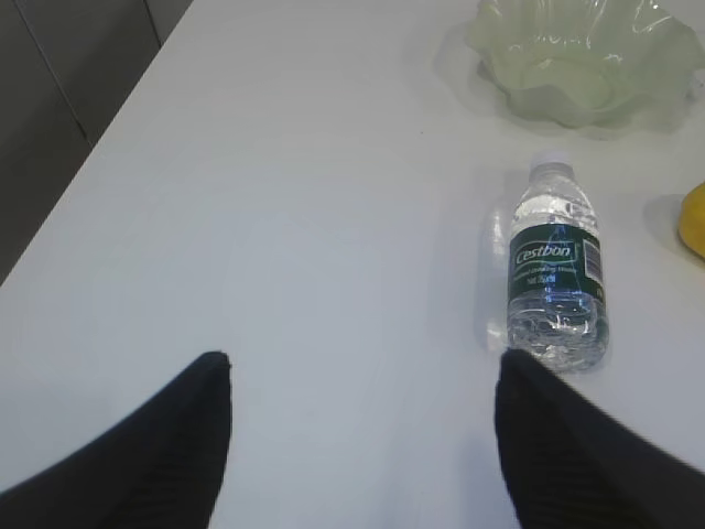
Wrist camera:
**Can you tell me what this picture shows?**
A white tabletop holds a clear bottle with a green label, a pale green wavy-edged bowl and part of a yellow object at the right edge, with two dark gripper fingers in the foreground.

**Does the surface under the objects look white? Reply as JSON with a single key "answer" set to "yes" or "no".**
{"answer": "yes"}

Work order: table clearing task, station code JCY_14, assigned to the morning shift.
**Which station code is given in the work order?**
JCY_14

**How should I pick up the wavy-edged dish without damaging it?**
Gently, without squeezing the rim

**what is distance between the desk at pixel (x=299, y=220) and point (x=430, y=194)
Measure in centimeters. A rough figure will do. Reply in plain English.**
From the desk at pixel (x=299, y=220) to point (x=430, y=194) it is 11 cm.

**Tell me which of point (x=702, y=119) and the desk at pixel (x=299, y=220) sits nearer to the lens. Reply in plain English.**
Of the two, point (x=702, y=119) and the desk at pixel (x=299, y=220), the one nearest the camera is the desk at pixel (x=299, y=220).

